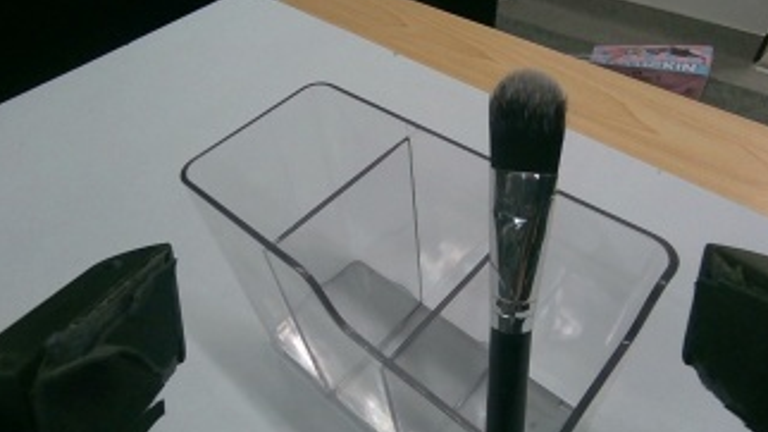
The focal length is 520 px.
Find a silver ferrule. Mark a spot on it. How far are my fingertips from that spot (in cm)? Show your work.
Where the fingertips would meet: pixel (423, 277), depth: about 11.2 cm
Silver ferrule: pixel (518, 189), depth: about 13.3 cm
Forward = object depth - fingertip depth = 13.3 - 11.2 = 2.1 cm
Right of the fingertips: about 2.6 cm
Down from the fingertips: about -2.1 cm
Distance = sqrt(forward^2 + right^2 + down^2) = sqrt(2.1^2 + 2.6^2 + (-2.1)^2) = 3.9 cm
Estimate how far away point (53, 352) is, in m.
0.06
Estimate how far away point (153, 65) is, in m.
0.40
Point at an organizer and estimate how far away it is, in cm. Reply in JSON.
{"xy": [344, 196], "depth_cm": 15.4}
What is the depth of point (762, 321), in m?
0.07
